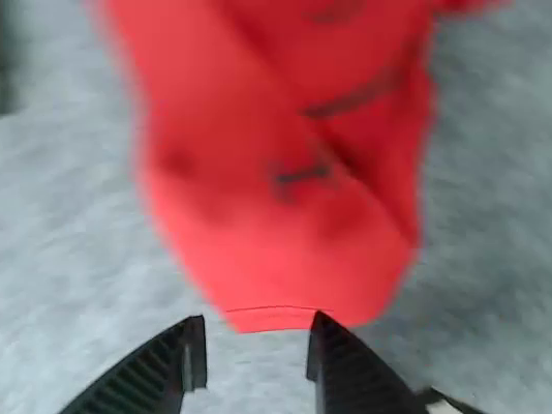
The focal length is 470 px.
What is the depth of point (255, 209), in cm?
19.2
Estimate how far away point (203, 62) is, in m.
0.179
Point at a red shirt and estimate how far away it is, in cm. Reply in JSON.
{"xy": [288, 111], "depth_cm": 18.3}
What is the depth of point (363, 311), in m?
0.206
